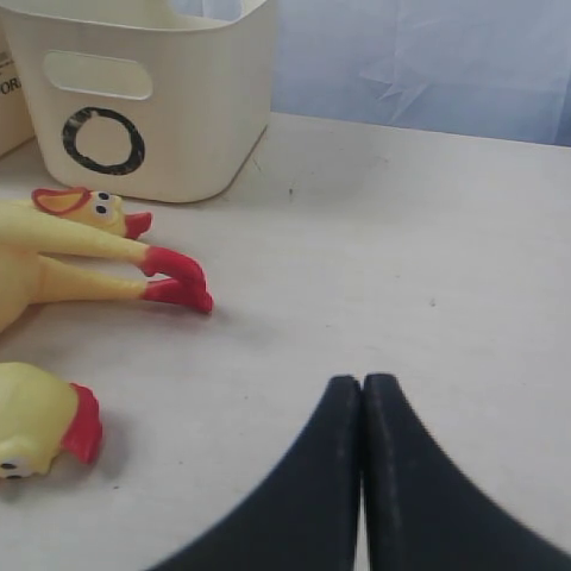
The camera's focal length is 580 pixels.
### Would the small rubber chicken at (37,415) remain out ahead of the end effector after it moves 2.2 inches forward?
Yes.

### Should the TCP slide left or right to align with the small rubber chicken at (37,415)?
Left.

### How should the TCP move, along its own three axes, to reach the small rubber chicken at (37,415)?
5.8 inches to the left; 3.6 inches down; 5.2 inches forward.

